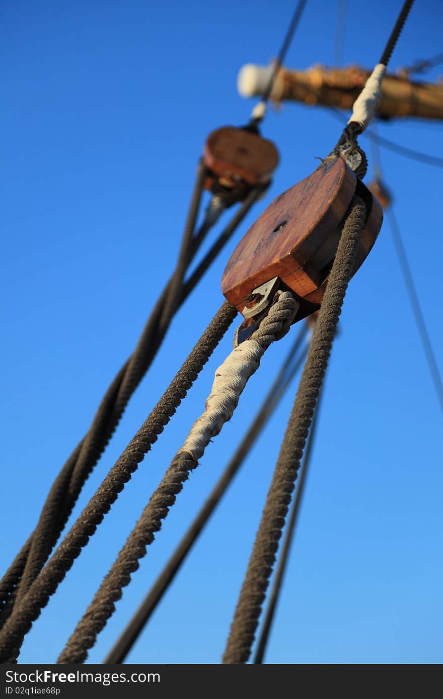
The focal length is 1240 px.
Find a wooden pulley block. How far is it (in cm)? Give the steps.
Pixel: (299, 241)
Endpoints: (233, 304), (360, 181)
Apparent size = √((360 − 233)² + (304 − 181)²) = 177 px
Physical size ≈ 20.0 cm
Depth = focal length × physical size / apparent size = 1240 × 20.0 / 177 = 140.1 cm
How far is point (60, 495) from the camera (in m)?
1.681
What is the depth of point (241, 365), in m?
1.297
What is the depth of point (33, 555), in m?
1.521
